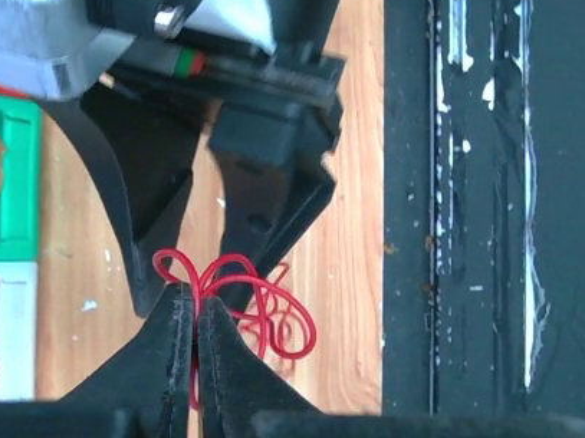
- Find the difference in distance from the camera, the spot at (52, 322) versus the spot at (292, 226). A rough figure will do. Tell me briefly.
- by 9 in
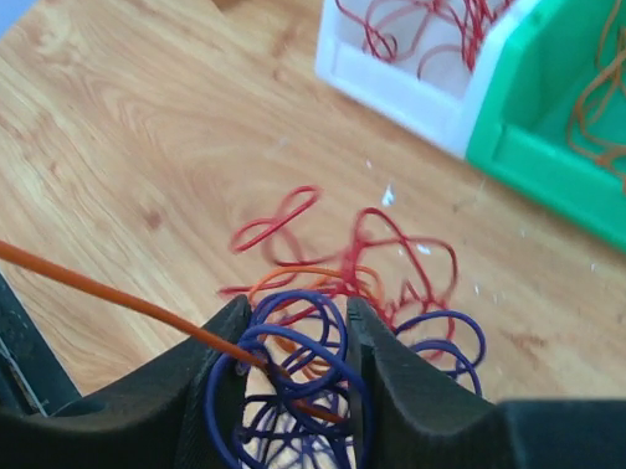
- Find the difference in distance from the camera, the spot at (127, 271) versus the spot at (547, 240). A rough figure will do. Tell me briefly.
- by 4 in
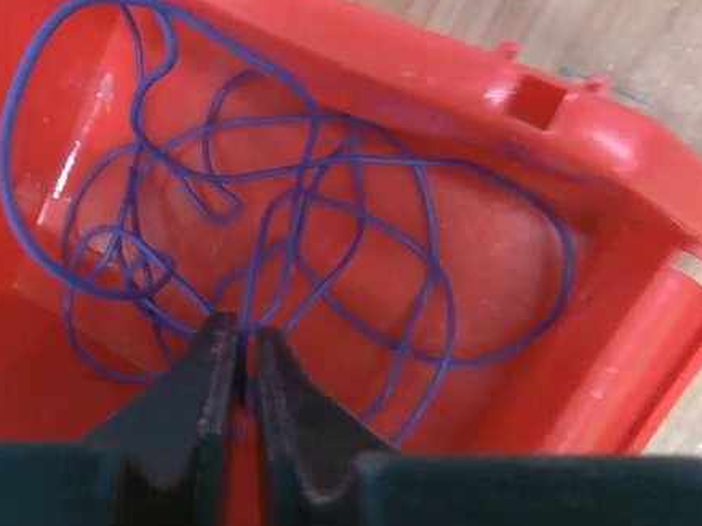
- Find the difference in distance from the camera, the spot at (151, 263) versus the spot at (562, 386). A rough figure will do. Tell me briefly.
- by 2 in
